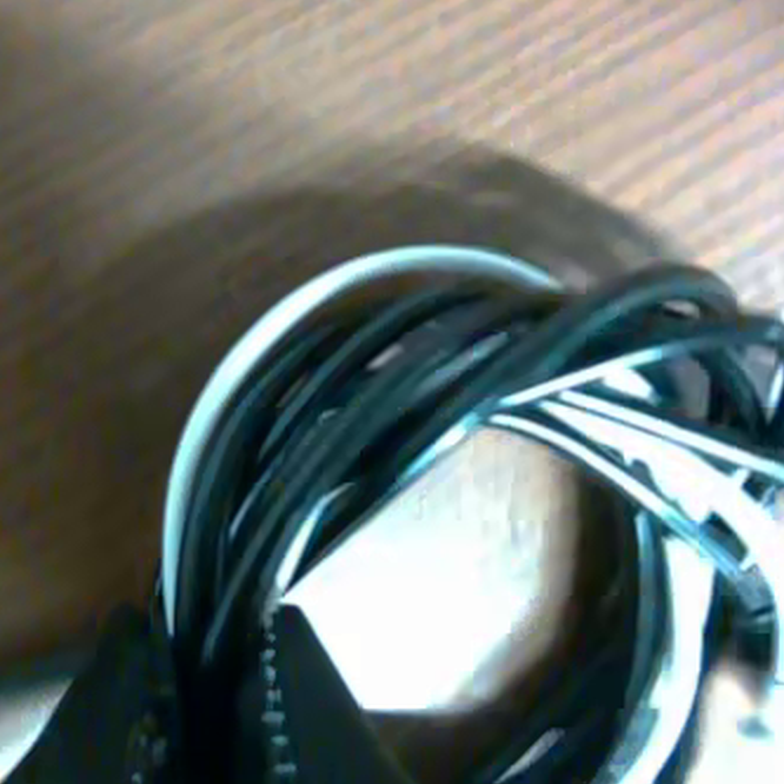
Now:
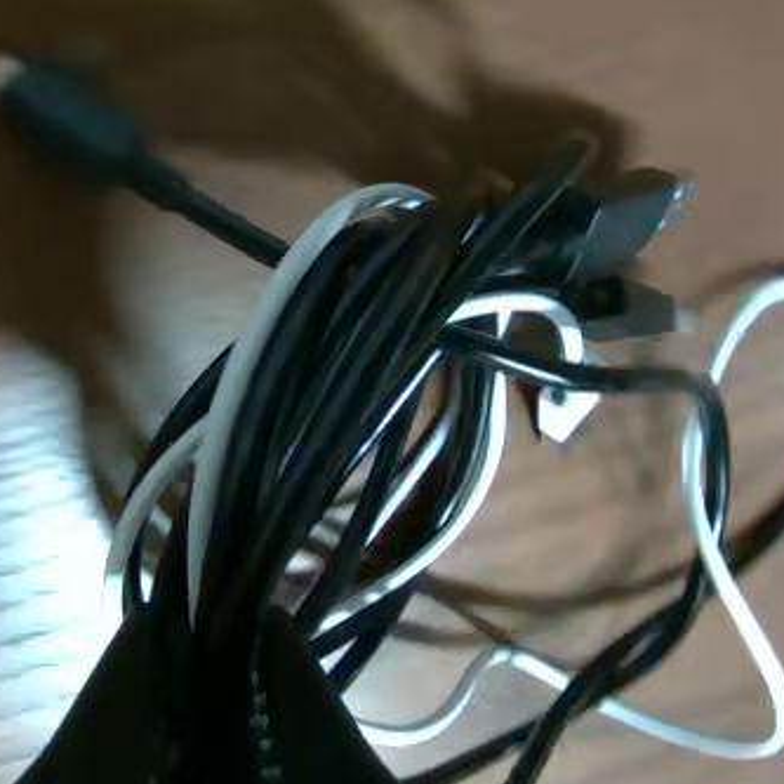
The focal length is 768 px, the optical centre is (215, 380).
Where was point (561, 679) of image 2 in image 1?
out of view
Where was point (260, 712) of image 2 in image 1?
on the gripper
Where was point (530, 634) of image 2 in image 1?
out of view
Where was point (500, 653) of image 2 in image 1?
out of view
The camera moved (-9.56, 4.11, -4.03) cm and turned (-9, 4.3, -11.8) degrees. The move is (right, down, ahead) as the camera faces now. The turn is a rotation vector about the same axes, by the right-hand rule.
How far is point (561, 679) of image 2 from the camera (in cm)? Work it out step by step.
In image 1: out of view, so can't triangulate
Estimated depth ≈ 18.8 cm
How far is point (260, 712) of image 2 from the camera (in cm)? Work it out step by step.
In image 1: it moves with the camera, so can't triangulate
Estimated depth ≈ 7.0 cm
